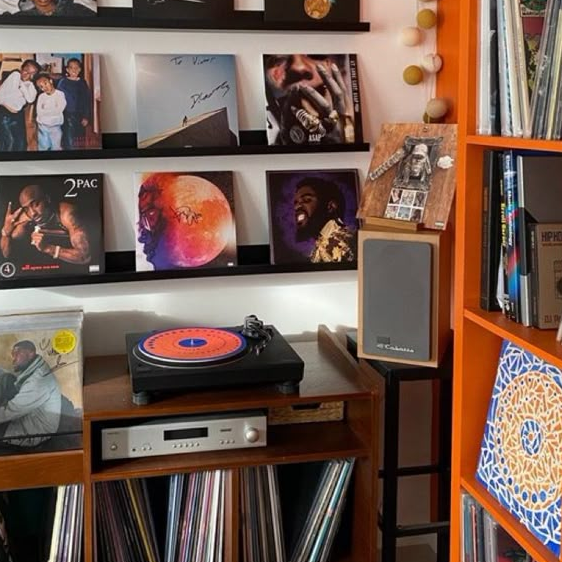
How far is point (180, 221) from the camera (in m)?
2.217
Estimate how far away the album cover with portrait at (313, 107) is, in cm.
227.5
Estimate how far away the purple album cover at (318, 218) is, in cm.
229.3
